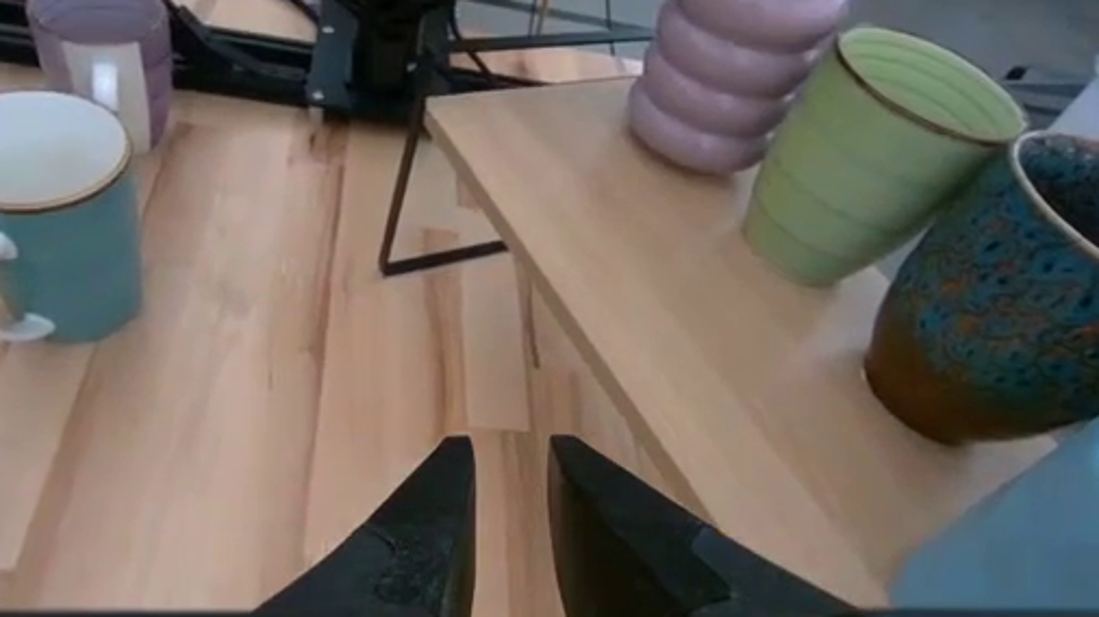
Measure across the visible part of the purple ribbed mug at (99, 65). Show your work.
Actual size ≈ 8.0 cm
Opposite edges: (46, 71), (171, 58)
Size in the image = √((171 - 46)² + (71 - 58)²) = 126 px
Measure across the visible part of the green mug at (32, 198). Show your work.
Actual size ≈ 13.4 cm
Opposite edges: (21, 91), (47, 337)
Size in the image = √((47 - 21)² + (337 - 91)²) = 247 px
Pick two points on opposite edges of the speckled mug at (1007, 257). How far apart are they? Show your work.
Actual size ≈ 11.2 cm
Opposite edges: (1007, 150), (1007, 435)
Size in the image = 435 - 150 = 285 px
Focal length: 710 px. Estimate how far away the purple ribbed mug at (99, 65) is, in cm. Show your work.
Depth = focal length · actual size / size in the image = 710 · 8.0 / 126 = 45.1 cm
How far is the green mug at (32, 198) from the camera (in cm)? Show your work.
Depth = focal length · actual size / size in the image = 710 · 13.4 / 247 = 38.5 cm
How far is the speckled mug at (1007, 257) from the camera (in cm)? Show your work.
Depth = focal length · actual size / size in the image = 710 · 11.2 / 285 = 27.9 cm
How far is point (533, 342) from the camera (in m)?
0.500
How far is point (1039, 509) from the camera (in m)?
0.204
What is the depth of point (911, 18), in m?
3.123
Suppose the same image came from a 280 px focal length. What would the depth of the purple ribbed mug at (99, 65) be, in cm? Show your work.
Depth = focal length · actual size / size in the image = 280 · 8.0 / 126 = 17.8 cm
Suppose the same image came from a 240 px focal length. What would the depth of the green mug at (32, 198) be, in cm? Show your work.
Depth = focal length · actual size / size in the image = 240 · 13.4 / 247 = 13.0 cm
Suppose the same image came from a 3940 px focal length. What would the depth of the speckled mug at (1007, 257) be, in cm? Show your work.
Depth = focal length · actual size / size in the image = 3940 · 11.2 / 285 = 154.8 cm
